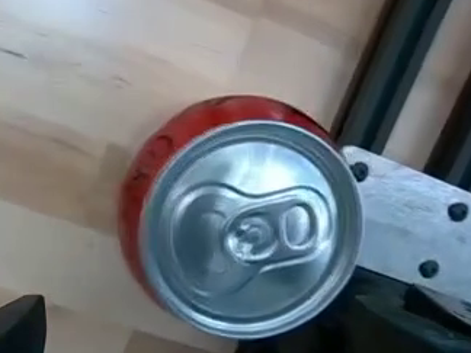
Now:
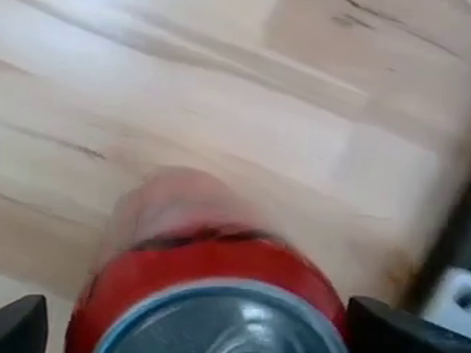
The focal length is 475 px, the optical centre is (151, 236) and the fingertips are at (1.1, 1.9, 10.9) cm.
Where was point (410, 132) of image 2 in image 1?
[304, 26]
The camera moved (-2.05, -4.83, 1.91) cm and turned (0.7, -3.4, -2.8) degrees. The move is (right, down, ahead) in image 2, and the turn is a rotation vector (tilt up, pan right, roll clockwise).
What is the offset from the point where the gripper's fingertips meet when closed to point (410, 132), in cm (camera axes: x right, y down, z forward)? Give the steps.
In image 1: (304, 26)
Lens distortion: small
Corrected for the turn = (304, 26) rotated by (-0.7, 3.4, 2.8) degrees = (345, 37)
Shift in y = 37 - 132 = -95 px
Pixels from centre = 37 - 236 = -199 px
Depth = (focal length * move down - pixels from centre * move ahead) / shift = (475 * (-4.83) - (-199) * 1.91) / (-95) = (-2294.25 - (-380.09)) / (-95) = -1914.16 / (-95) = 20.1 cm
Right of the camera = (x - centre x) * depth / focal length = (410 - 151) * 20.1 / 475 = 11.0 cm
Down from the camera = (y - centre y) * depth / focal length = (132 - 236) * 20.1 / 475 = -4.4 cm
From the fingertips = (right, down, depth) - fingertips = (11.0, -4.4, 20.1) - (1.1, 1.9, 10.9) = (9.9, -6.3, 9.2) cm
Between the fingers? no
